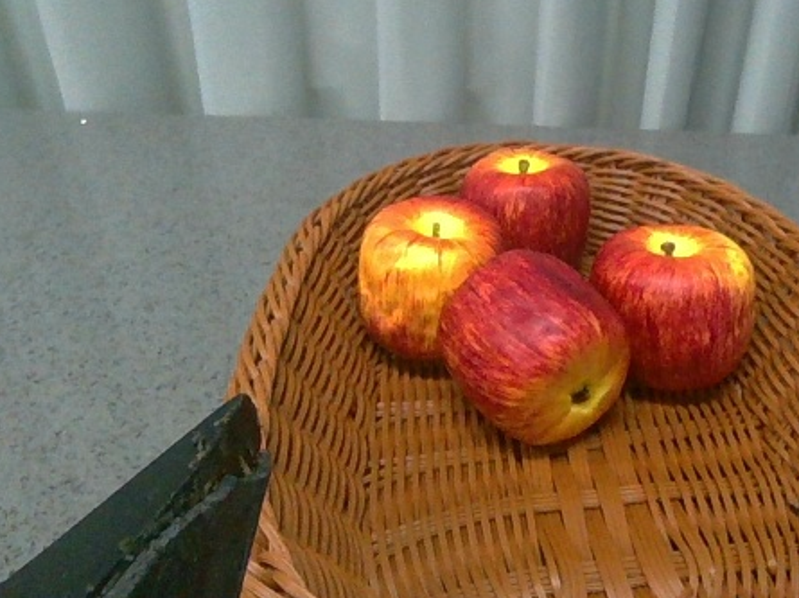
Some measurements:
**Question:** In the gripper frame, how far must I translate up or down so I'm aligned with the wicker basket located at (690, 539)?
**Answer:** About 5.6 inches down.

**Question:** Estimate the left/right move needed to align the gripper with the wicker basket.
**Answer:** Roughly 2.5 inches to the right for the wicker basket.

**Question:** What is the forward (approach-axis) distance from the jaw tips to the apple located at (535, 343)?
**Answer:** About 5.0 inches.

